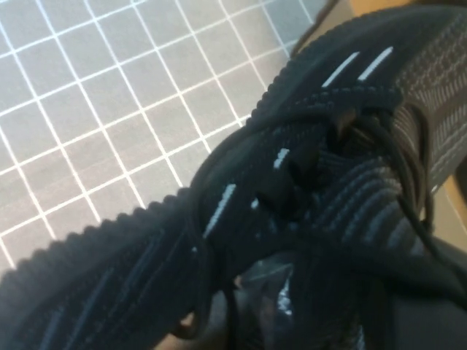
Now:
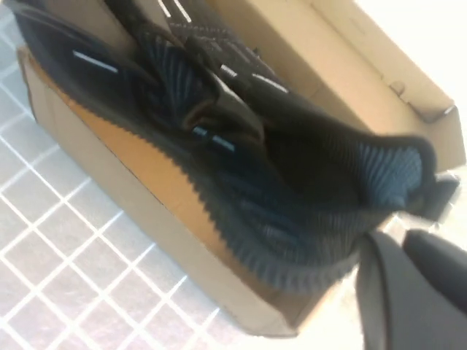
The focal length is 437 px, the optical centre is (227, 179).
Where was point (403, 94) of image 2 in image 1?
out of view
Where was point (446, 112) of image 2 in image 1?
out of view
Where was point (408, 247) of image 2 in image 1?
on the gripper
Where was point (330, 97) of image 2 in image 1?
out of view
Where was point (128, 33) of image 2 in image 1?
moved
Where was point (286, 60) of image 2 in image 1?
out of view
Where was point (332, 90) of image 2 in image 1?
out of view
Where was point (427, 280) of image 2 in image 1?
on the gripper
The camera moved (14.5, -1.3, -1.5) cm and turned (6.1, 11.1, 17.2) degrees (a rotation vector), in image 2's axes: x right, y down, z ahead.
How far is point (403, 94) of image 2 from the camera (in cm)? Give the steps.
Same point in image 1: out of view, so can't triangulate
Estimated depth ≈ 57.0 cm
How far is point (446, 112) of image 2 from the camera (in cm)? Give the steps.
Same point in image 1: out of view, so can't triangulate
Estimated depth ≈ 54.8 cm
